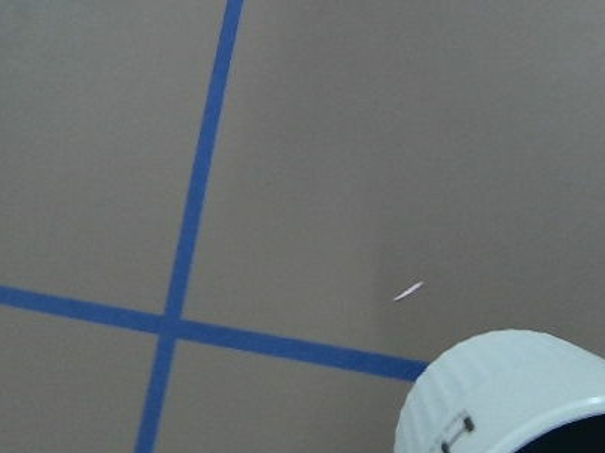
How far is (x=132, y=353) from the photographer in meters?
0.375

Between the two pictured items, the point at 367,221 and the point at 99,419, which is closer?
the point at 367,221

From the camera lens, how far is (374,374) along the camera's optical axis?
13.15 inches

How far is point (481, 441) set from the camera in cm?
15.2

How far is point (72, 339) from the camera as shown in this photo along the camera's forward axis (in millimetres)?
386

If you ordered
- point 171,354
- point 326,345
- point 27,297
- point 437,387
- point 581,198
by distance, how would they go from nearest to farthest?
point 437,387
point 581,198
point 326,345
point 171,354
point 27,297

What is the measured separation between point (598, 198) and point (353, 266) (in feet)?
0.399

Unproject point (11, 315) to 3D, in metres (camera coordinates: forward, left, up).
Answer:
(0.401, 0.160, -0.049)

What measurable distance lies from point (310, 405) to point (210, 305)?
0.238 feet

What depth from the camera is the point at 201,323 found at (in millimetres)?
366

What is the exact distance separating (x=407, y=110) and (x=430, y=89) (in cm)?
1.6

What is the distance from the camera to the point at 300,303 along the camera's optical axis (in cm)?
35.1

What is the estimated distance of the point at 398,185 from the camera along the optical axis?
34.7 centimetres

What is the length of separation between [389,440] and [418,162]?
133 mm

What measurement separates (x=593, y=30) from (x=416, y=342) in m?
0.178

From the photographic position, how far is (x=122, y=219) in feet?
1.284

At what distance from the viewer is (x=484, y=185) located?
33.3cm

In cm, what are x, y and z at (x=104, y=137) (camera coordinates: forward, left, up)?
(40.5, 11.3, 5.2)

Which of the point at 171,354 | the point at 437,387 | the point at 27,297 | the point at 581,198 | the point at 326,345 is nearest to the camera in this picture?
the point at 437,387

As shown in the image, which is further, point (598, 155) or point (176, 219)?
point (176, 219)

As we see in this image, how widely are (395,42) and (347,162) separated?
7.0 centimetres

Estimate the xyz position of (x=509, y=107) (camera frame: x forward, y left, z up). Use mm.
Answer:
(336, -103, 59)

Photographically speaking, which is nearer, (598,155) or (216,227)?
(598,155)
